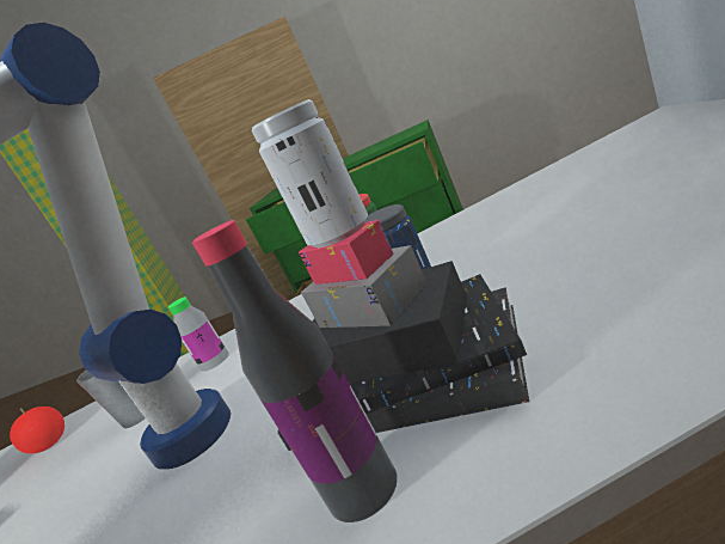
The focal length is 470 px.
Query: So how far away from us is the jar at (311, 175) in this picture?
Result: About 387 millimetres.
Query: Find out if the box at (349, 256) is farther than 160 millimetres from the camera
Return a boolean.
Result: True
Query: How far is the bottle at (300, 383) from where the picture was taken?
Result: About 306 millimetres.
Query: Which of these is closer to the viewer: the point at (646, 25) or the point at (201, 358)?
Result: The point at (201, 358).
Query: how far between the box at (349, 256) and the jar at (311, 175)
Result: About 76 millimetres.
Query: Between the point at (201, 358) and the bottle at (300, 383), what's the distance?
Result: About 475 millimetres.
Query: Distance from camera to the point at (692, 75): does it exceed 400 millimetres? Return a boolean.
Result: True
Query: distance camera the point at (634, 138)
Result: About 845 millimetres.
